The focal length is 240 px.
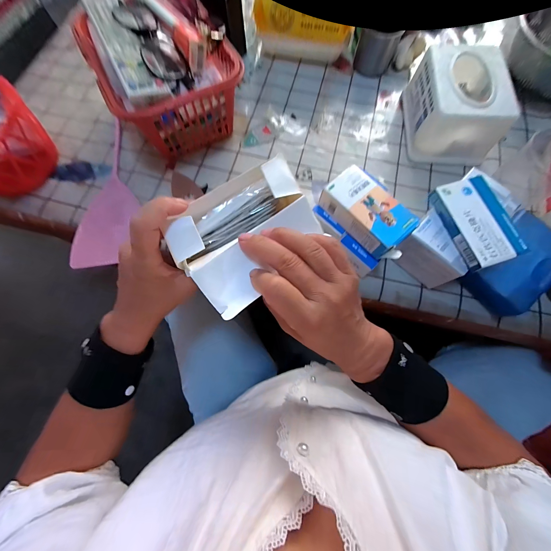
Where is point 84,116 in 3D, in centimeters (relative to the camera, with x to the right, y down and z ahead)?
(-32.8, -27.3, 42.1)

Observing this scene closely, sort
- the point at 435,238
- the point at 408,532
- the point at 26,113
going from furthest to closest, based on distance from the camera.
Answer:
the point at 26,113, the point at 435,238, the point at 408,532

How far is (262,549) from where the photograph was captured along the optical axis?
136mm

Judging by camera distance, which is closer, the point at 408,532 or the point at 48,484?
the point at 408,532

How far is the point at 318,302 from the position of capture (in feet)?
0.57

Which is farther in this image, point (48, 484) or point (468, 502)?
point (48, 484)

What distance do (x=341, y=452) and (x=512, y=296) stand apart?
0.919 ft

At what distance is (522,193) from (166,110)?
0.52 meters

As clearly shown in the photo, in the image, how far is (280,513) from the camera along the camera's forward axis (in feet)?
0.50

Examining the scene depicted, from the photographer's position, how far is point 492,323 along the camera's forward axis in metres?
0.32

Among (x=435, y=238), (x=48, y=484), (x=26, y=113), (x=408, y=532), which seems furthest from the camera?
(x=26, y=113)

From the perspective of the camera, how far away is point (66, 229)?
37.5 cm

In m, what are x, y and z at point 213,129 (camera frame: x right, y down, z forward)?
(-0.096, -0.225, 0.377)

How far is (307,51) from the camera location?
0.44m

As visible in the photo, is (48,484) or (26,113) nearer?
(48,484)

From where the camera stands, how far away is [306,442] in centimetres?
19.3

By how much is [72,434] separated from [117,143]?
1.349 ft

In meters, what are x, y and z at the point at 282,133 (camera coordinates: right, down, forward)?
(0.012, -0.238, 0.411)

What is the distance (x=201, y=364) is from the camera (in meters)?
0.39

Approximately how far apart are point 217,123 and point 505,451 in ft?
1.66

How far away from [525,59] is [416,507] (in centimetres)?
64.5

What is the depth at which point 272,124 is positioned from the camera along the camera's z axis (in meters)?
0.42

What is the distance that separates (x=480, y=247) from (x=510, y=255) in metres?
0.03
